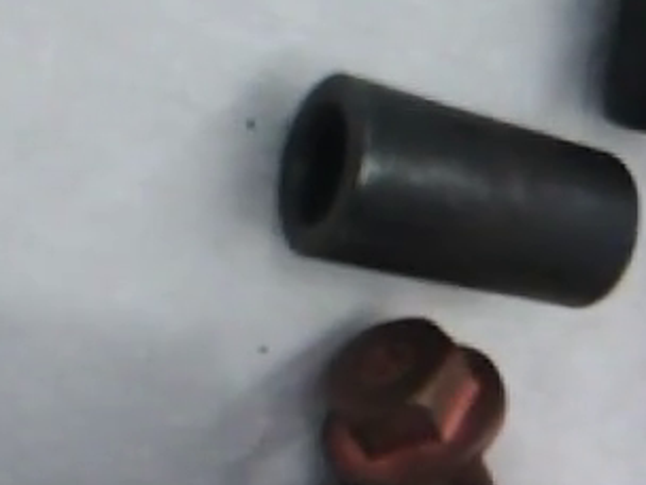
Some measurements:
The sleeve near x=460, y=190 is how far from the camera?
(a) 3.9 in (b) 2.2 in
a
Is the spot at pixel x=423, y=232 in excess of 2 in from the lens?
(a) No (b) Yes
b
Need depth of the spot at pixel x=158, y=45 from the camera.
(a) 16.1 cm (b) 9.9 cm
b
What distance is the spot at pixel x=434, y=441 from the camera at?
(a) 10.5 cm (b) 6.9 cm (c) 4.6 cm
a
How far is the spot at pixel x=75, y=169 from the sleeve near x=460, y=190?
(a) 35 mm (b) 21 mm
a
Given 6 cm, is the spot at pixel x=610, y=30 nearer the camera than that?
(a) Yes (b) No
b
